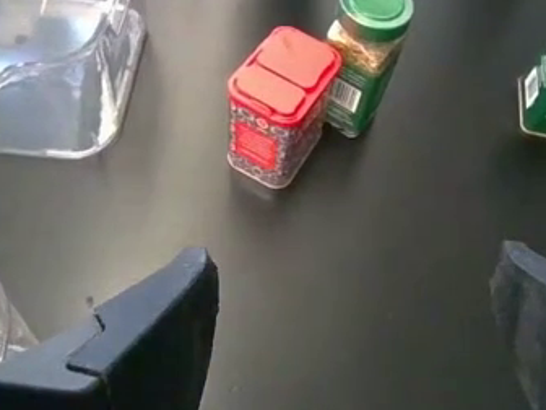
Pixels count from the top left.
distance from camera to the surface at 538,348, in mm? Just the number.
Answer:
87
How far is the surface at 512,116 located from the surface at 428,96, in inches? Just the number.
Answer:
2.7
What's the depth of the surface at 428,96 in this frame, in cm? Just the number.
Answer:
40.5
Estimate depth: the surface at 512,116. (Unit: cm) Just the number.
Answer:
40.4
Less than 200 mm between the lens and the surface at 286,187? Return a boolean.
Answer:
false
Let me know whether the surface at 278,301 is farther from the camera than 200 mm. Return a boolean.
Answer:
true
